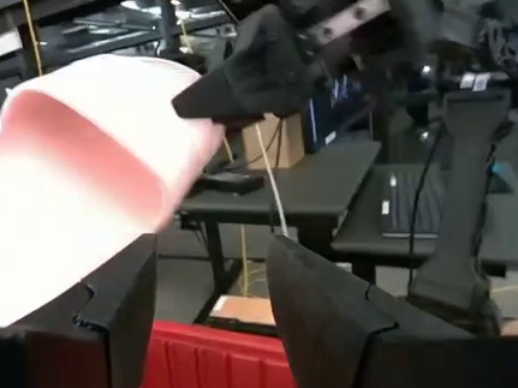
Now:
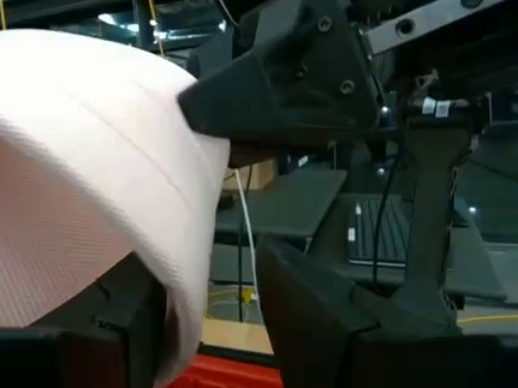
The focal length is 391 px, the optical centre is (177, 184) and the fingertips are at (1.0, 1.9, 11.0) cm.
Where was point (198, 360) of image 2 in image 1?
[231, 338]
